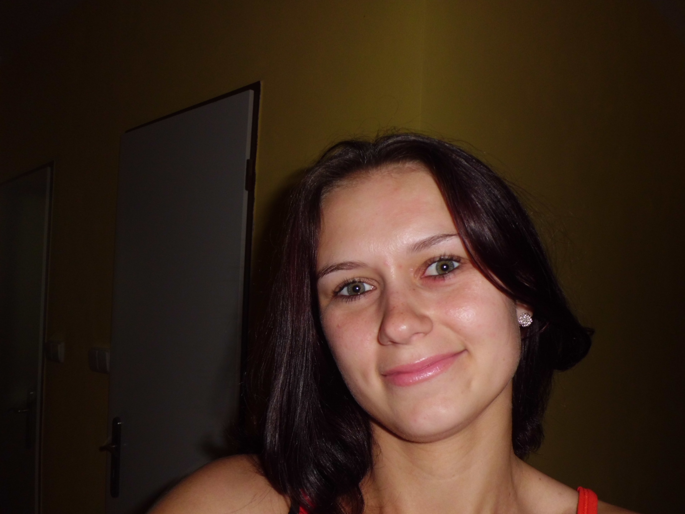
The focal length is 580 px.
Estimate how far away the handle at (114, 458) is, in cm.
171.0
